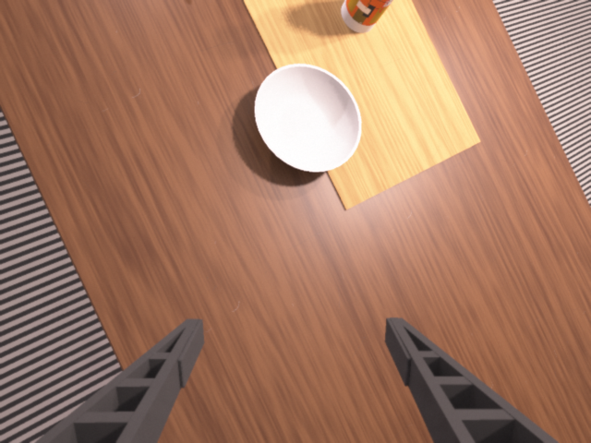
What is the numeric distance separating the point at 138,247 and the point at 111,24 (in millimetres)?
254

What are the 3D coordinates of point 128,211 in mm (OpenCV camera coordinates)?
(-175, -10, 353)

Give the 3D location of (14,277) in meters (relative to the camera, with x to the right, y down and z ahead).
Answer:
(-0.826, 0.164, 0.987)

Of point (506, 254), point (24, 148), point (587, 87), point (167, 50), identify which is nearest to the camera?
point (24, 148)

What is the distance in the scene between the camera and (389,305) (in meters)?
0.43

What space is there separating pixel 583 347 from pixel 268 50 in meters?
0.65

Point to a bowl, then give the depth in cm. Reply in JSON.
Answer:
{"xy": [307, 117], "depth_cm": 42.9}

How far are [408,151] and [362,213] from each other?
120 millimetres

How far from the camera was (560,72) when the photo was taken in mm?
1929

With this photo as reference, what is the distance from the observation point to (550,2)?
2.00 metres

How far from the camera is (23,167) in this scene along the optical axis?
1036mm

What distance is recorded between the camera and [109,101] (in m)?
0.36

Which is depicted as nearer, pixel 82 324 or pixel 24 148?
pixel 24 148

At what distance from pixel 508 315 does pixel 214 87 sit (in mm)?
513

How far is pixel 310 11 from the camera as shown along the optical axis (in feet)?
1.51

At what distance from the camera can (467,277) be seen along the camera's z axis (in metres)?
0.48

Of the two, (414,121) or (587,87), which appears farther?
(587,87)

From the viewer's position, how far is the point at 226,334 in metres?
0.36
